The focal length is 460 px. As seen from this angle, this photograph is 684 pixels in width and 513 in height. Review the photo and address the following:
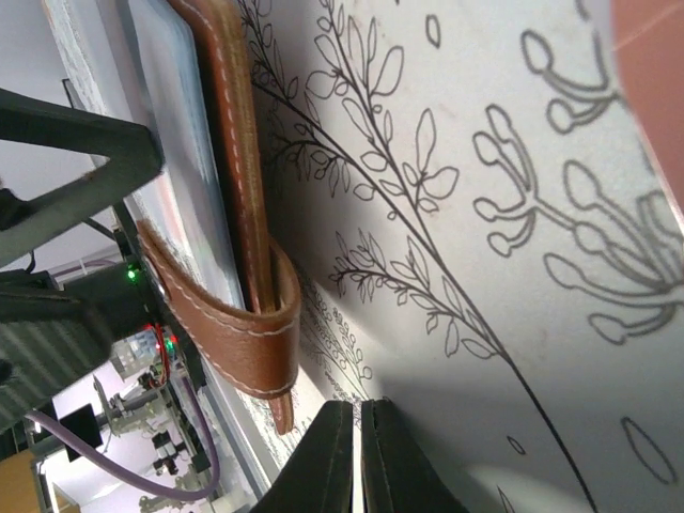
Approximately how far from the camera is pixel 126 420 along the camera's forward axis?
3.28 m

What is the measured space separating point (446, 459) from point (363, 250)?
39 mm

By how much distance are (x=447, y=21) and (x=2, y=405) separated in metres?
0.10

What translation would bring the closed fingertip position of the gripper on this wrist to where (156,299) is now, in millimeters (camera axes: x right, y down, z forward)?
(-158, 1, 287)

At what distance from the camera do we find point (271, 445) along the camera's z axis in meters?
0.23

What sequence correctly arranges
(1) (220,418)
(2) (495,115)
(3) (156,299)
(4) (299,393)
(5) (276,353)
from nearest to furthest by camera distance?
(2) (495,115) → (5) (276,353) → (4) (299,393) → (1) (220,418) → (3) (156,299)

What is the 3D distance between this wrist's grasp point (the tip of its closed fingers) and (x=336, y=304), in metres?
0.03

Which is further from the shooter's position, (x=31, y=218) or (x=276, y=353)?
(x=31, y=218)

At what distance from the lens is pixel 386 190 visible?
2.60 inches

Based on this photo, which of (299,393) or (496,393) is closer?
(496,393)

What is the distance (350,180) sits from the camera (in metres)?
0.07

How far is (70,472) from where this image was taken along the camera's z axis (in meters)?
3.37

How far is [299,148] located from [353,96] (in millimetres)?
22

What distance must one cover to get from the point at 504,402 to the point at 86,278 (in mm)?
395

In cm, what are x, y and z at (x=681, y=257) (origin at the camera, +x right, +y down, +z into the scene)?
(2.6, 0.0, 3.4)

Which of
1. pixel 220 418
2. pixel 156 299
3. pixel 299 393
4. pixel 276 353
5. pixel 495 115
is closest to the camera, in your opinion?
pixel 495 115

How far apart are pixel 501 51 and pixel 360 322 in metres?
0.06

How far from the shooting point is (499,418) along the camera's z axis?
0.204 ft

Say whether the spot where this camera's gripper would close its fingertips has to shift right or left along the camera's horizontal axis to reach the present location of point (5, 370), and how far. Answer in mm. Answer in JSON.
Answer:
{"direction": "left", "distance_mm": 68}

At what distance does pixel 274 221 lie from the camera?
11.1 cm

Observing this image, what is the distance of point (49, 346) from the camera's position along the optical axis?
86mm

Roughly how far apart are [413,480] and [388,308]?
0.03m

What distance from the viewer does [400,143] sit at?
0.06 m

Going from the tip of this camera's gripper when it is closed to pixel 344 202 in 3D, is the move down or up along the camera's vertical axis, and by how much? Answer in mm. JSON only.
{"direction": "up", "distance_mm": 44}

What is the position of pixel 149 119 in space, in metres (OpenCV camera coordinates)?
(-0.058, -0.041, 0.139)

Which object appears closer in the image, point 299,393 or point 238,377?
point 238,377

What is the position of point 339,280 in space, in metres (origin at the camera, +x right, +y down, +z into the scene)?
(0.000, 0.005, 0.091)
